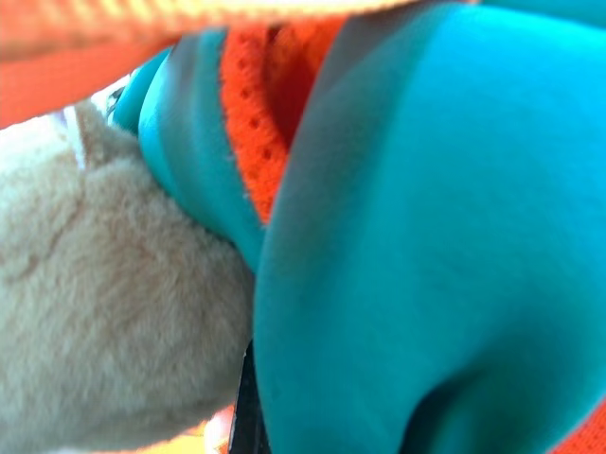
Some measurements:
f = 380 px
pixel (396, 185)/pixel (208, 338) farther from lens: pixel (208, 338)
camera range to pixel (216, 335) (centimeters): 7.5
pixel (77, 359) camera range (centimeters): 6.5
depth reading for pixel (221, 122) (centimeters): 6.4
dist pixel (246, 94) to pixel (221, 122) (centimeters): 0.7
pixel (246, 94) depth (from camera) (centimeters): 6.5
